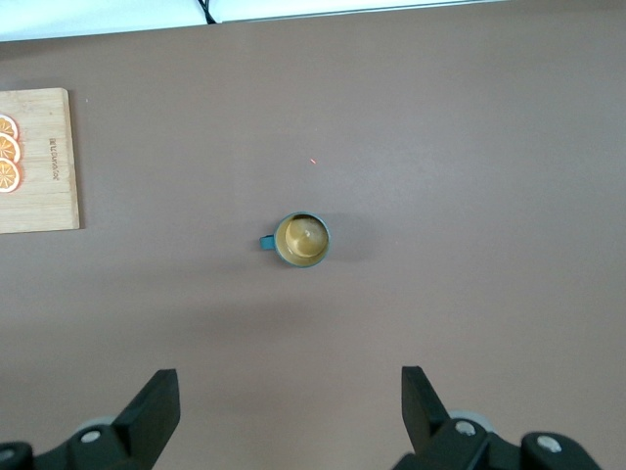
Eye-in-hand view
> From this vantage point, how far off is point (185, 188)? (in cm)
64.6 cm
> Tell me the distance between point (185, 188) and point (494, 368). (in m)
0.611 m
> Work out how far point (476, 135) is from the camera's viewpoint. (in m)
0.624 m
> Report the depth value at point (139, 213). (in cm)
65.1 cm
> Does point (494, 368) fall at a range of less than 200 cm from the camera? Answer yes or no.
Yes
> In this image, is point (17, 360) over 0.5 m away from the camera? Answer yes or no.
Yes
